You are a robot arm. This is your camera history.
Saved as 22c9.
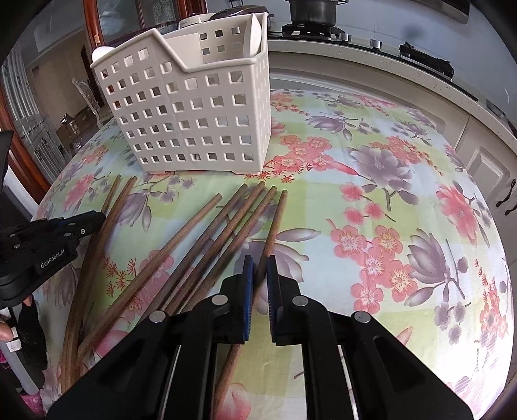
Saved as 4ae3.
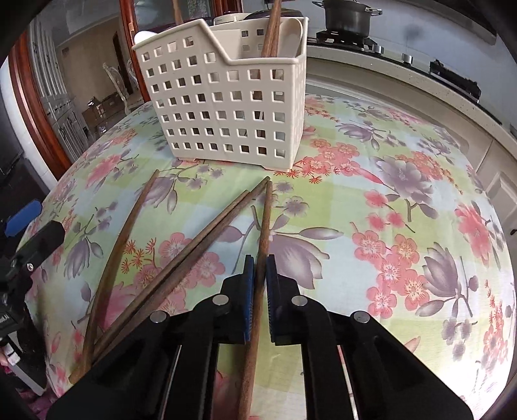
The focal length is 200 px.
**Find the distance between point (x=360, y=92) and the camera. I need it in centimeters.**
46.3 centimetres

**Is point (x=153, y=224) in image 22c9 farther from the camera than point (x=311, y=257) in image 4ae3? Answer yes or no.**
Yes

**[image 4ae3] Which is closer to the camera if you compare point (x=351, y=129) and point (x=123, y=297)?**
Point (x=123, y=297)

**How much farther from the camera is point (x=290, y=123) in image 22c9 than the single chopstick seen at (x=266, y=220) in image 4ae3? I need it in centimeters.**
9.6 centimetres

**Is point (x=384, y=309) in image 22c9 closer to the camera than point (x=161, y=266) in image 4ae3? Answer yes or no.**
Yes

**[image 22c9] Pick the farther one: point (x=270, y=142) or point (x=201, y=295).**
Point (x=270, y=142)

